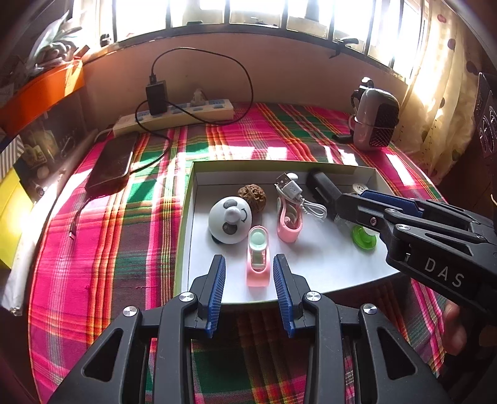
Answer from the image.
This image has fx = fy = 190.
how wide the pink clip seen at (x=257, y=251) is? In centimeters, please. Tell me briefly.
The pink clip seen at (x=257, y=251) measures 1.7 centimeters across.
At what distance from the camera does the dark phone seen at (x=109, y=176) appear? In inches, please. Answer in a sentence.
The camera sees the dark phone seen at (x=109, y=176) at a depth of 8.3 inches.
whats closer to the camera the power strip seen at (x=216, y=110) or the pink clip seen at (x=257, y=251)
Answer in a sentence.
Between the power strip seen at (x=216, y=110) and the pink clip seen at (x=257, y=251), the one closer to the camera is the pink clip.
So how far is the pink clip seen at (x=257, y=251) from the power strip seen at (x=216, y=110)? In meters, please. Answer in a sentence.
Measured in 3D, the distance from the pink clip seen at (x=257, y=251) to the power strip seen at (x=216, y=110) is 0.302 meters.
